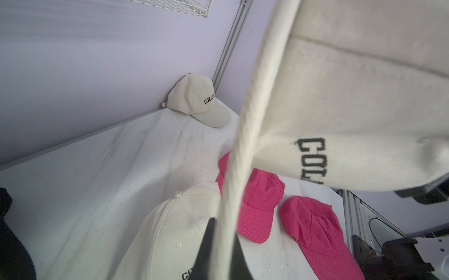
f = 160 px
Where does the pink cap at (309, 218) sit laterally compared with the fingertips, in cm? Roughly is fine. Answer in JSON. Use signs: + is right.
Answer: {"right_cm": 24}
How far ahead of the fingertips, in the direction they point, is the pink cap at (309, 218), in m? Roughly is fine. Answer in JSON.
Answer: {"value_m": 0.23}
